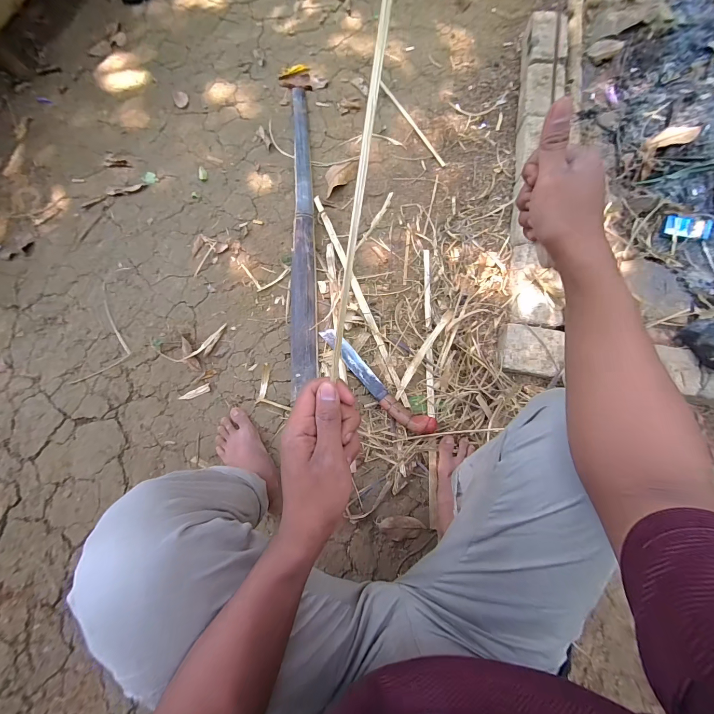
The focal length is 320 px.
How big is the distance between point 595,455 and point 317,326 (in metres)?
0.620

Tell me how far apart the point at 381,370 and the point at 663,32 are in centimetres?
151.8

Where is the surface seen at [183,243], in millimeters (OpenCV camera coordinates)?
(-503, -331, 921)

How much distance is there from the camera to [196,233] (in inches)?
36.77

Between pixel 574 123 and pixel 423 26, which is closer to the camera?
pixel 574 123

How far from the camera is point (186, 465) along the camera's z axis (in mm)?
747

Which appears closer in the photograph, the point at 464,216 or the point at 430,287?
the point at 430,287

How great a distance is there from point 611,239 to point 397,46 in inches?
39.63

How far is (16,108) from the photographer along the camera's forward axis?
112.7 cm

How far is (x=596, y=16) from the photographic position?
1.076 m

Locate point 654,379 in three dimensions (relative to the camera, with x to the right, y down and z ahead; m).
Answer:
(0.250, 0.019, 0.266)

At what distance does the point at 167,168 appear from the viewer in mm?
1006

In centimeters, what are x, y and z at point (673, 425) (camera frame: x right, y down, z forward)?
(25.6, 5.5, 25.6)

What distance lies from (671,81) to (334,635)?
181.0 centimetres

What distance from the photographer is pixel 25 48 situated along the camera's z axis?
3.890ft

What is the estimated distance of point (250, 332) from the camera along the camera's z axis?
0.821 meters

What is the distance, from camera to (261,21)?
1224 millimetres

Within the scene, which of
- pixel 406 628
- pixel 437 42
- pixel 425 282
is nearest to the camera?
pixel 406 628

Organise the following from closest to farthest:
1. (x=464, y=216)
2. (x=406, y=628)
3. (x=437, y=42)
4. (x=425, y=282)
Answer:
(x=406, y=628) < (x=425, y=282) < (x=464, y=216) < (x=437, y=42)

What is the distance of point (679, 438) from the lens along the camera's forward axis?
0.254 m

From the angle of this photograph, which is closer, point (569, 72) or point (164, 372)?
point (164, 372)

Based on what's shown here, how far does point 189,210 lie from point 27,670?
3.776 ft

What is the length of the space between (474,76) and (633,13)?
0.539 m
